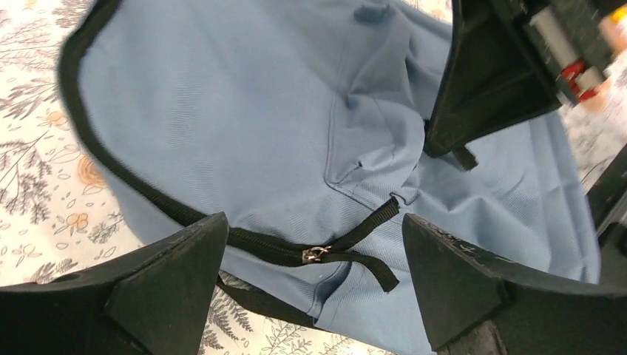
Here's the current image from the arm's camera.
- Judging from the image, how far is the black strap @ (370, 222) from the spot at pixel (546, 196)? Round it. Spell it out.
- seven inches
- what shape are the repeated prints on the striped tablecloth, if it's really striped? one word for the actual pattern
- Floral
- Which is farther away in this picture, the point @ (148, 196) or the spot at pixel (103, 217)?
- the spot at pixel (103, 217)
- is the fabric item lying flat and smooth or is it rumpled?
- It's rumpled, with folds and creases in it.
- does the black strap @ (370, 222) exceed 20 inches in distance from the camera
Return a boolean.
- false
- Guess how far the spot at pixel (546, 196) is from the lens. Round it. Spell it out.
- ten inches
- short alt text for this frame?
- Grippers over blue fabric with dark trim
